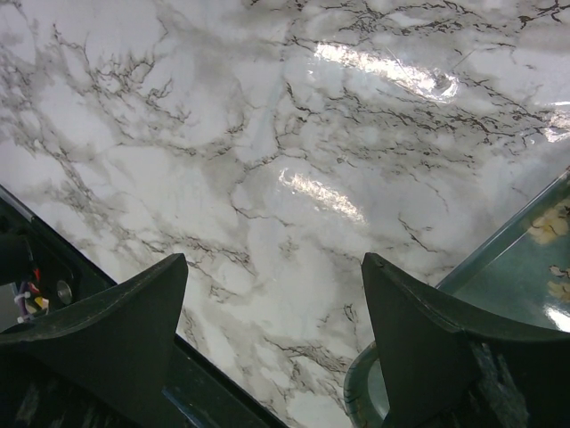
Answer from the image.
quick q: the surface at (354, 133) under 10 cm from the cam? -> Nope.
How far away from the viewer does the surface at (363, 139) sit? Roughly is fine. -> Approximately 21 cm.
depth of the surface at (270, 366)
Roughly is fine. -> Approximately 28 cm.
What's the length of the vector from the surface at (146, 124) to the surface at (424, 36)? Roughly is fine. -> Approximately 23 cm.
